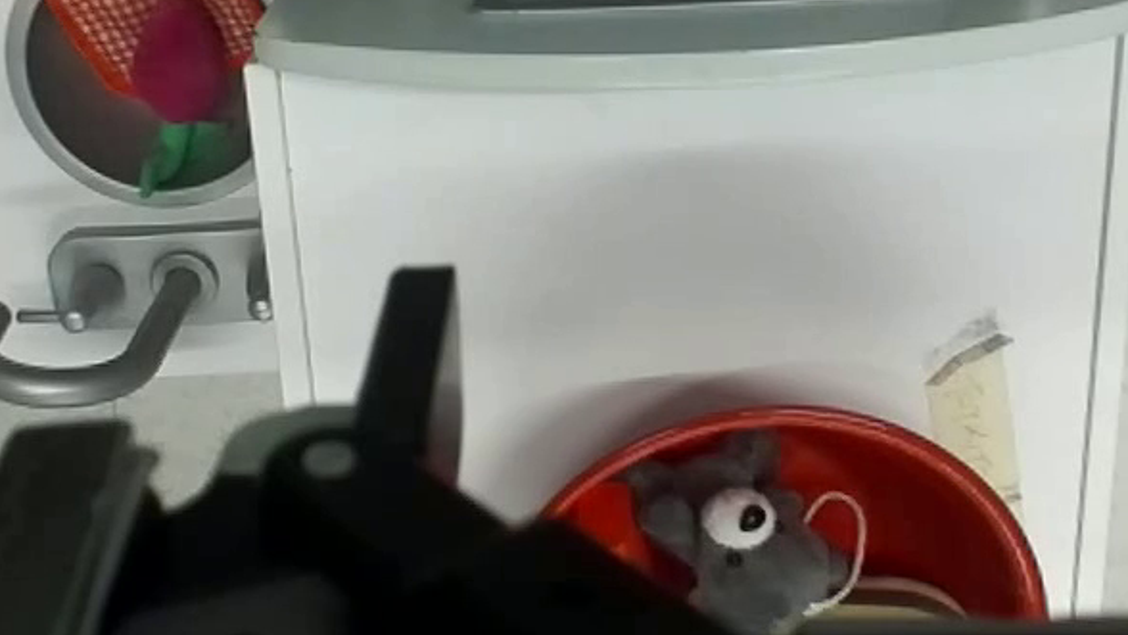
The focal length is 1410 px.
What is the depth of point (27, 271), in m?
0.82
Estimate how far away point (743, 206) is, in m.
0.41
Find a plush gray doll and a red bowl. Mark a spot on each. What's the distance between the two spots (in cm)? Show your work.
Plush gray doll: pixel (720, 518), depth: about 38.9 cm
Red bowl: pixel (950, 543), depth: about 41.3 cm
Difference across the image: about 7.1 cm
Depth difference = 41.3 - 38.9 = 2.4 cm
Straight-line distance = sqrt(difference across the image^2 + depth difference^2) = sqrt(7.1^2 + 2.4^2) = 7.5 cm
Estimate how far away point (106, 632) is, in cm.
9.8
